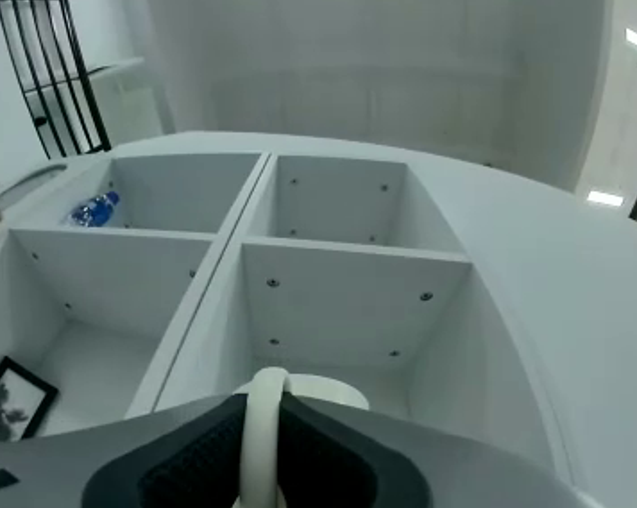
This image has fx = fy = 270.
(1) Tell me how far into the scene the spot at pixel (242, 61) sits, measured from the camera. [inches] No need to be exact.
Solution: 128 in
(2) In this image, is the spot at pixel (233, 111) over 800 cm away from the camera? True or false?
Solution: false
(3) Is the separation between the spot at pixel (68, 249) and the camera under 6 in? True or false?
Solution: false
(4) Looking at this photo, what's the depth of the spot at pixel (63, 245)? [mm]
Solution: 288 mm
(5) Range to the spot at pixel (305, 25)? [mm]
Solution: 3014 mm
